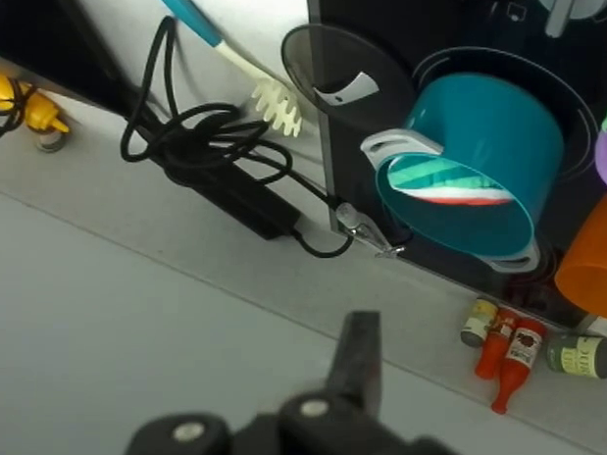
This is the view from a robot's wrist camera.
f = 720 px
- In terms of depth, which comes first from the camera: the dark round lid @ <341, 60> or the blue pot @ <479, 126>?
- the blue pot
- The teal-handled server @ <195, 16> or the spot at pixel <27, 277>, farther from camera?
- the spot at pixel <27, 277>
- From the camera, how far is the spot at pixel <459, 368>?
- about 0.783 m
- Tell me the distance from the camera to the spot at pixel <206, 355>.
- about 0.820 m
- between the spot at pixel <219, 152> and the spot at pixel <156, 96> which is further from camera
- the spot at pixel <156, 96>
